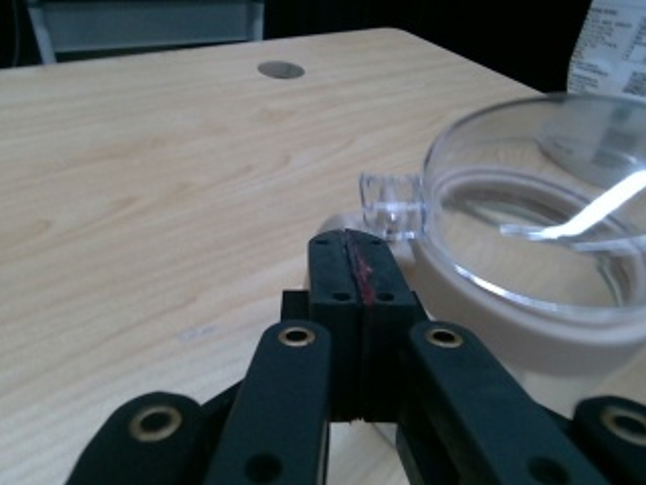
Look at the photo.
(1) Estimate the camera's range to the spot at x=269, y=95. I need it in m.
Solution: 0.406 meters
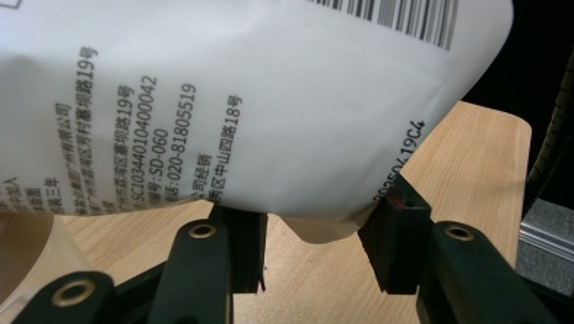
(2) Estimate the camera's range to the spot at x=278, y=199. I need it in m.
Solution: 0.067 meters
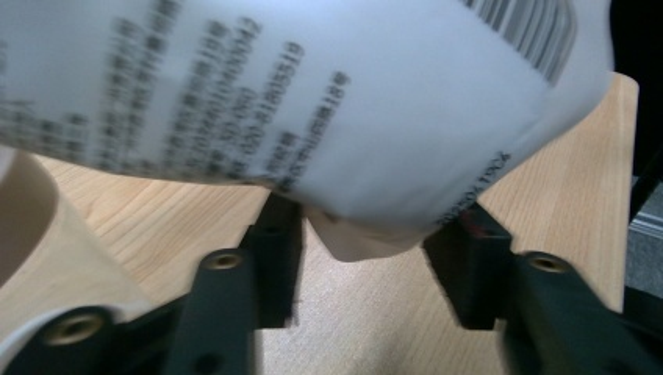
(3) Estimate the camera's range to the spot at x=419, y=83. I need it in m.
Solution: 0.056 meters
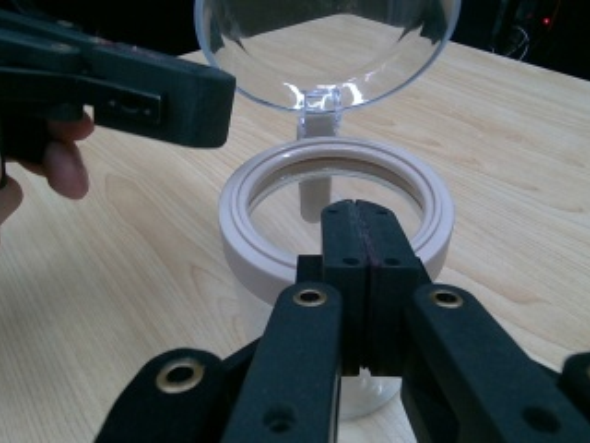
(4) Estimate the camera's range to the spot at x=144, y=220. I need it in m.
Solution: 0.274 meters
